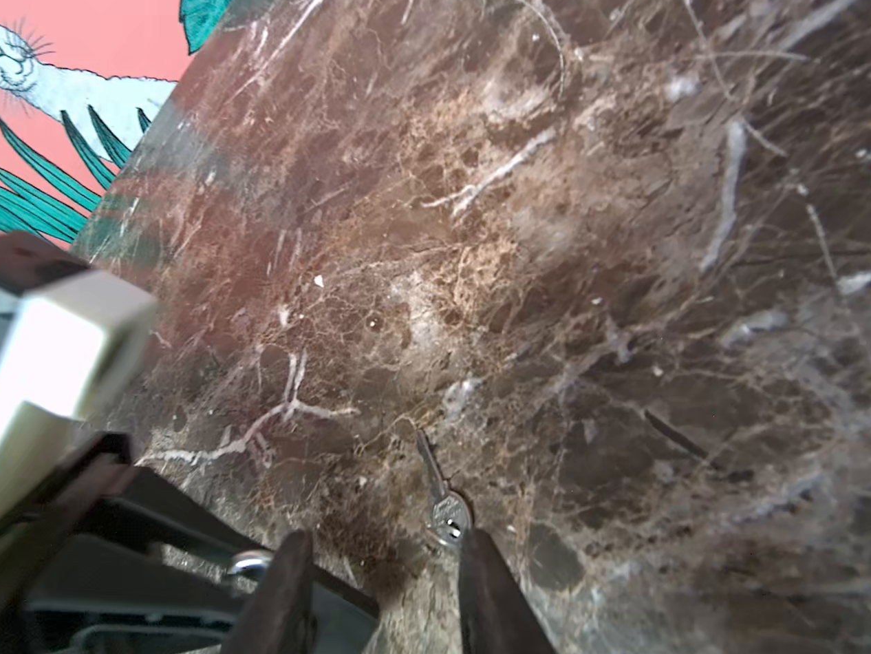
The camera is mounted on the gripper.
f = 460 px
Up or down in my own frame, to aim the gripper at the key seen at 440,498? down
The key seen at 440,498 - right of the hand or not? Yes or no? yes
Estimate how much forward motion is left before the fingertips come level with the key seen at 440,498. 5.4 cm
